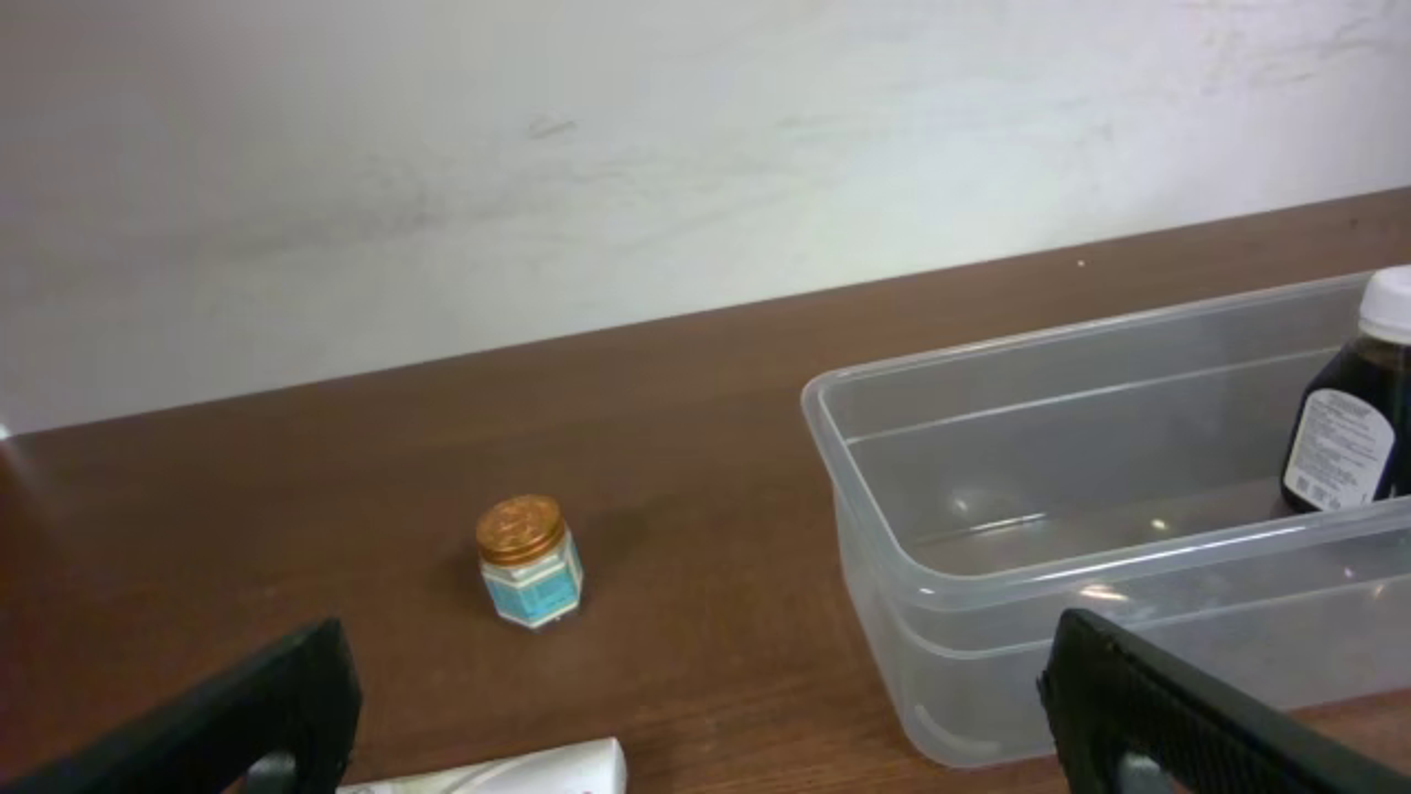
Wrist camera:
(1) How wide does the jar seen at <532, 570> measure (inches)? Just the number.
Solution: 1.7
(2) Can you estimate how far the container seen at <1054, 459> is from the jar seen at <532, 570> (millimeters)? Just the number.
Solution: 245
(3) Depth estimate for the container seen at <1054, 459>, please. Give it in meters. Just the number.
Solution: 0.333
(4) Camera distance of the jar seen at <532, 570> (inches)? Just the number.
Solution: 12.4
